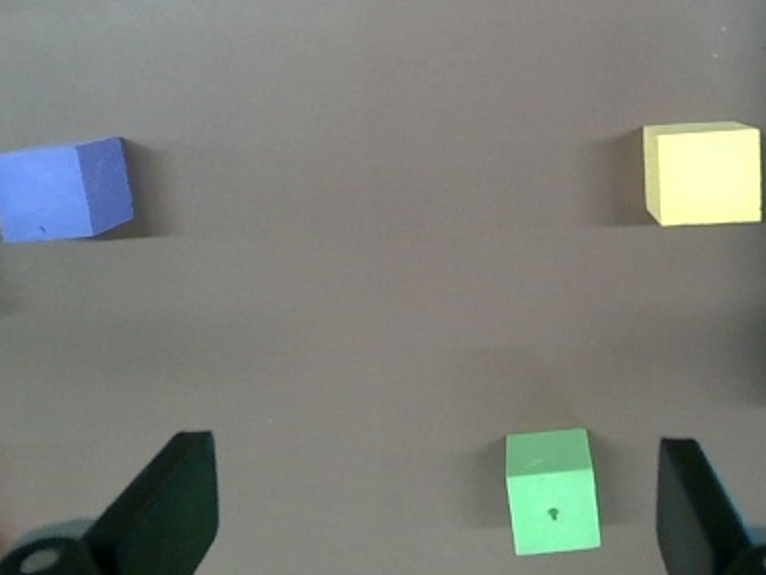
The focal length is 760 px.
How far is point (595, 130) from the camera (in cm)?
53.7
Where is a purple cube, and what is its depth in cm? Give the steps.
Location: (55, 194)
Edge pixels: (55, 145), (67, 238)
Size in pixels = sqrt((67 - 55)**2 + (238 - 145)**2) = 94 px
True size ~ 6.2 cm
Depth = focal length * true size / size in pixels = 760 * 6.2 / 94 = 50.1 cm
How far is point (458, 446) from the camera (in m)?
0.576
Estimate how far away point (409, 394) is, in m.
0.571
